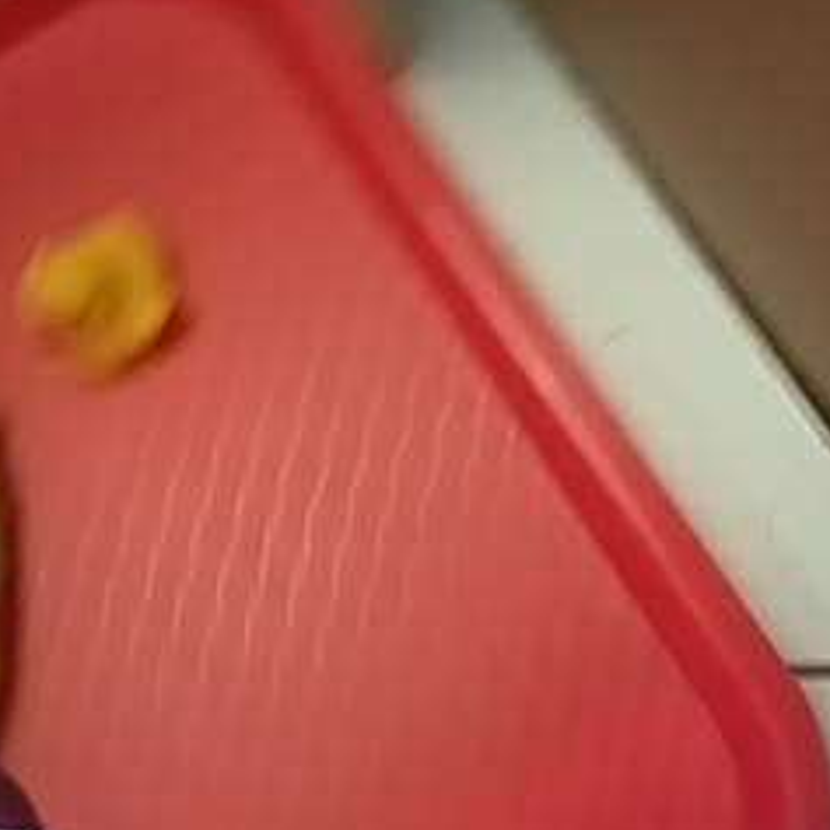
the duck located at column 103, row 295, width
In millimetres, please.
roughly 36 millimetres
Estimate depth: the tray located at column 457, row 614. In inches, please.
roughly 10 inches
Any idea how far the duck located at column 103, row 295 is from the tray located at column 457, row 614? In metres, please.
roughly 0.11 metres
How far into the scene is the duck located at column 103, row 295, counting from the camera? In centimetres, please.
roughly 27 centimetres
